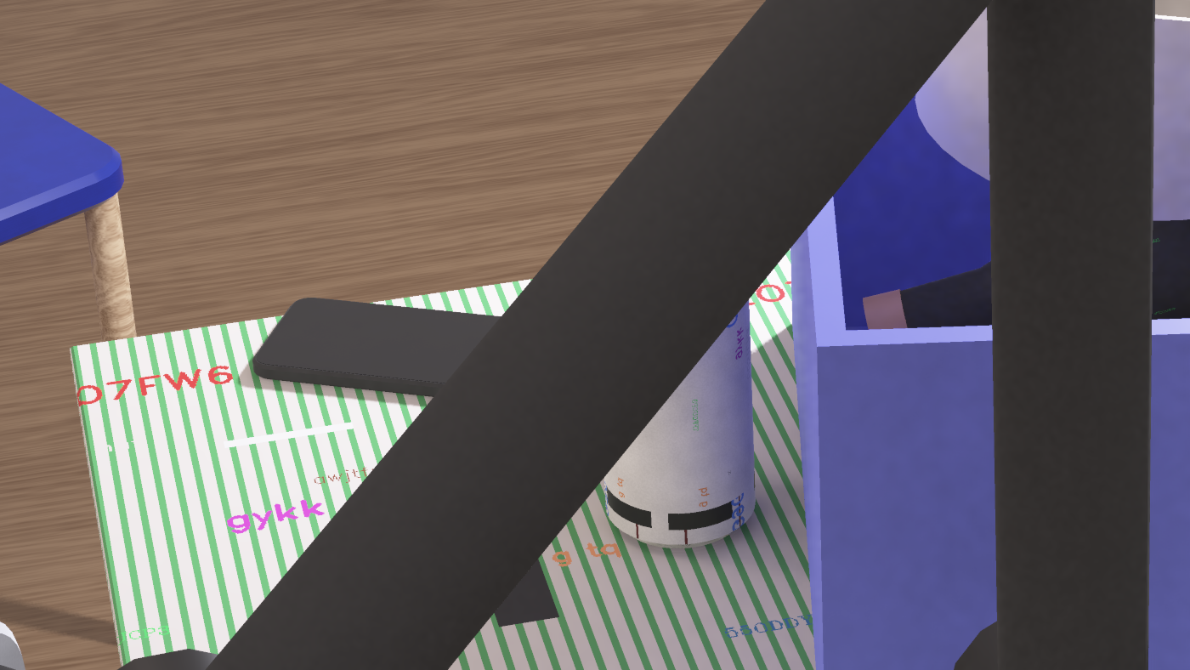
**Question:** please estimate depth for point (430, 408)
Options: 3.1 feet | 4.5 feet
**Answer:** 3.1 feet

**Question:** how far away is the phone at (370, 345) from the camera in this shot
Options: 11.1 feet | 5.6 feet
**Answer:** 5.6 feet

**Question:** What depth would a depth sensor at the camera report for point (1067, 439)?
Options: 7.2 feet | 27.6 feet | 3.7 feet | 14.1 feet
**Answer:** 3.7 feet

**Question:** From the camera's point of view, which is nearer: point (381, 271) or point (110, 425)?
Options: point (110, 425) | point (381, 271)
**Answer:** point (110, 425)

